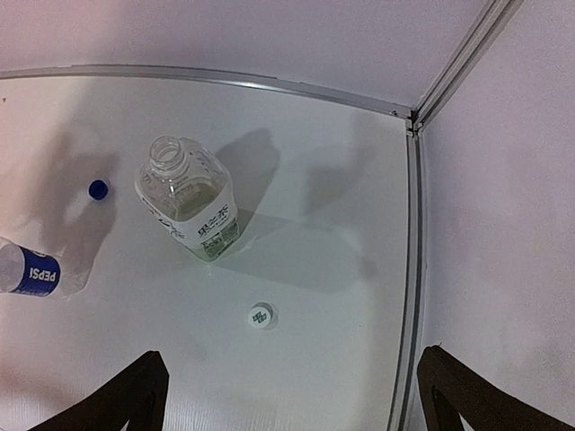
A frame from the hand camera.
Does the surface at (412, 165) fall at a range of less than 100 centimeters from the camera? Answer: Yes
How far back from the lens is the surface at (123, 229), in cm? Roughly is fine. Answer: About 41 centimeters
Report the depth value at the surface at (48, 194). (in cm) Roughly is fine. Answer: About 41 centimeters
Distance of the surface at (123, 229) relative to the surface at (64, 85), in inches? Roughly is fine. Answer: About 15 inches
